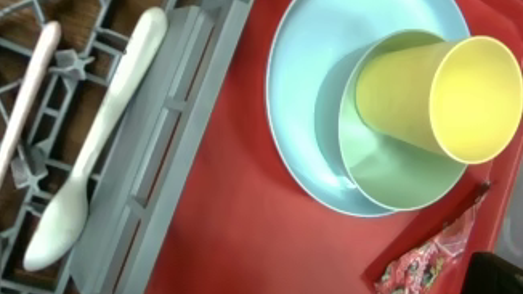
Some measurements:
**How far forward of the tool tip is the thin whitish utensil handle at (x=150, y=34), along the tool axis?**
To be level with the thin whitish utensil handle at (x=150, y=34), the gripper must still advance 19.7 cm.

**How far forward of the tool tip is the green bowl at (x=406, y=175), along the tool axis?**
To be level with the green bowl at (x=406, y=175), the gripper must still advance 23.7 cm.

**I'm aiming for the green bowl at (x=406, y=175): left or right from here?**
For alignment with the green bowl at (x=406, y=175), the direction of travel is right.

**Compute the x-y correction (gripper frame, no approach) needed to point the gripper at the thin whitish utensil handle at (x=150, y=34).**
The alignment correction needed for the thin whitish utensil handle at (x=150, y=34) in the gripper's frame is 3.4 cm left and 2.3 cm down.

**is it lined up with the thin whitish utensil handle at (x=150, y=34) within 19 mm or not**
no

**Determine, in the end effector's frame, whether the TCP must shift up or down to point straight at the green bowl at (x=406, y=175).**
To aim directly at the green bowl at (x=406, y=175), the end effector must shift, in its own frame, down.

